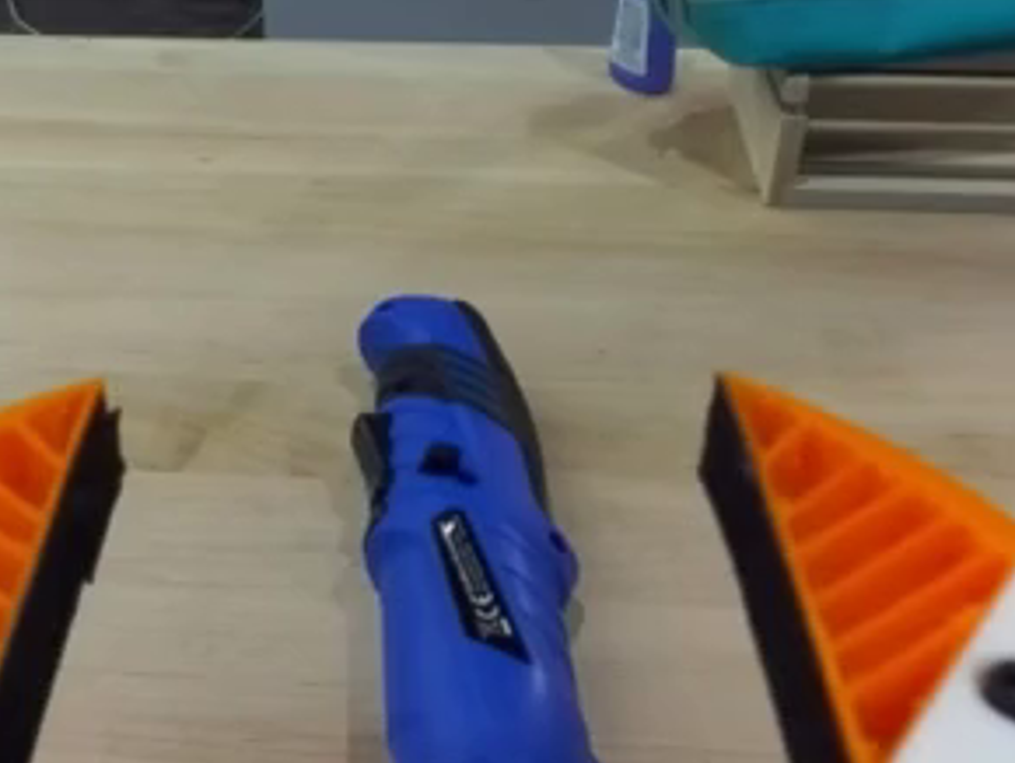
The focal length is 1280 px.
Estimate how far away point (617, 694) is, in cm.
34.2
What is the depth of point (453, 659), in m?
0.299
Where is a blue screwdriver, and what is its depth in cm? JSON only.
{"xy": [470, 565], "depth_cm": 32.1}
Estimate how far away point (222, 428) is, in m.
0.426
